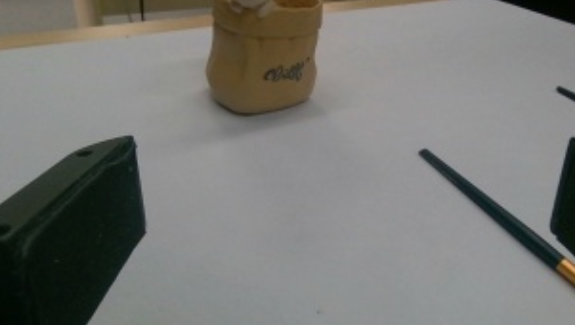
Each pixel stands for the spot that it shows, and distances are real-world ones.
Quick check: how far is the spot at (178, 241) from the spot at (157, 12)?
About 157.2 cm.

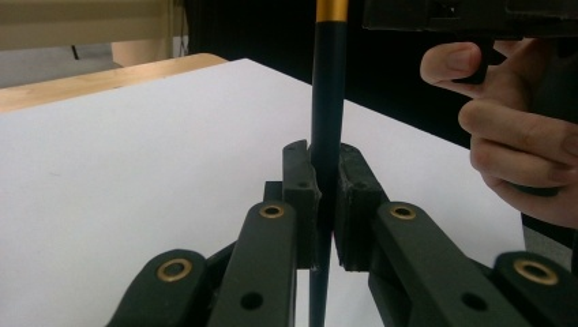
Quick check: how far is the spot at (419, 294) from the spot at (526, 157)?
About 15.1 cm.

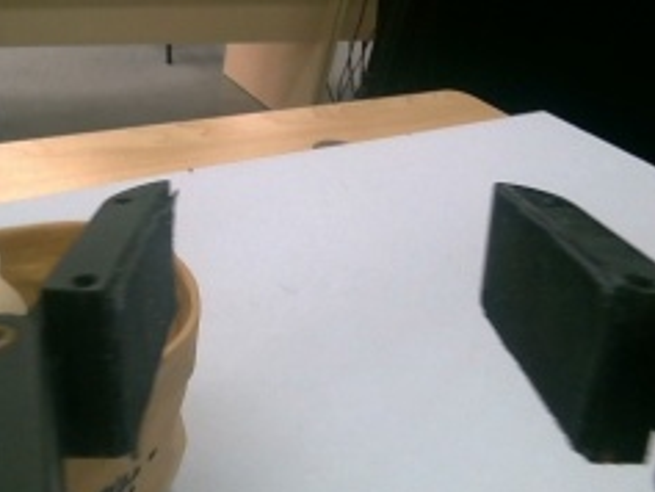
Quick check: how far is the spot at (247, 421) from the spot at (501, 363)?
About 12.7 cm.

